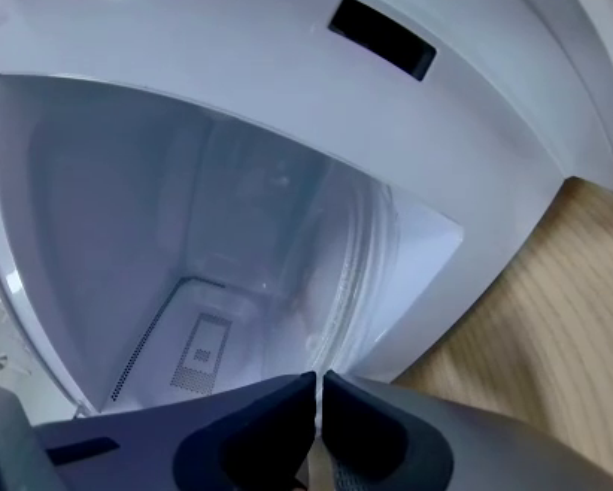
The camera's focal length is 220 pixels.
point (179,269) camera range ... 0.346m
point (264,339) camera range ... 0.317m
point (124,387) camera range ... 0.181m
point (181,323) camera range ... 0.306m
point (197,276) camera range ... 0.370m
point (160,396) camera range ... 0.208m
